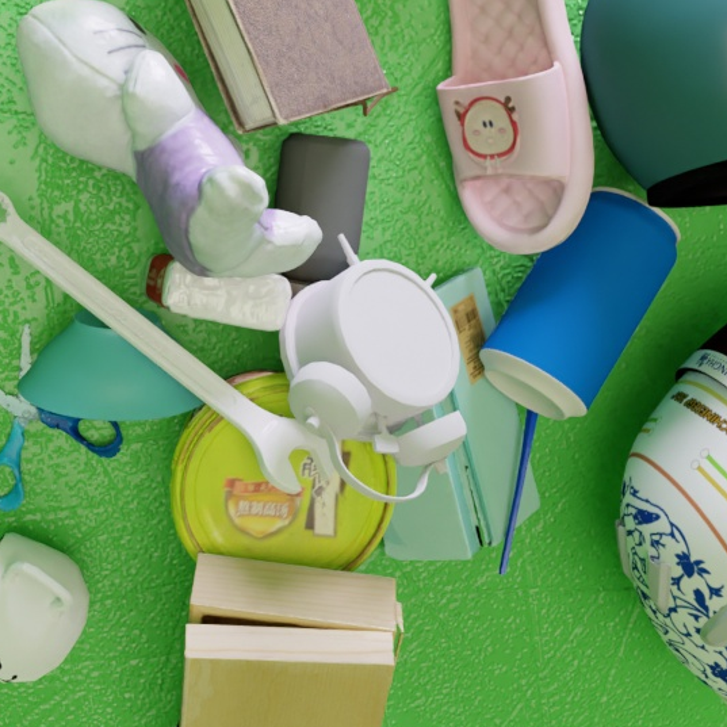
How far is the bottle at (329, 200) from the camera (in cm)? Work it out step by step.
Edges: (322, 135), (303, 286)
Real span ≈ 10.0 cm
Span in pixels = √((322 − 303)² + (286 − 135)²) = 152 px
Focal length ≈ 1240 px
Distance from the camera = focal length × real span ÷ span in pixels = 1240 × 10.0 ÷ 152 = 81.6 cm
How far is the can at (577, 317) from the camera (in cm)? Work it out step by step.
Edges: (644, 202), (518, 404)
Real span ≈ 15.9 cm
Span in pixels = √((644 − 518)² + (404 − 202)²) = 238 px
Distance from the camera = focal length × real span ÷ span in pixels = 1240 × 15.9 ÷ 238 = 82.8 cm
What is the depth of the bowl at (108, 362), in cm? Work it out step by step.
Edges: (77, 313), (198, 408)
Real span ≈ 9.6 cm
Span in pixels = √((198 − 77)² + (408 − 313)²) = 154 px
Distance from the camera = focal length × real span ÷ span in pixels = 1240 × 9.6 ÷ 154 = 77.3 cm
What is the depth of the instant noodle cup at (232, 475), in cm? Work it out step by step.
Edges: (171, 470), (396, 470)
Real span ≈ 14.8 cm
Span in pixels = 396 − 171 = 225 px
Distance from the camera = focal length × real span ÷ span in pixels = 1240 × 14.8 ÷ 225 = 81.6 cm
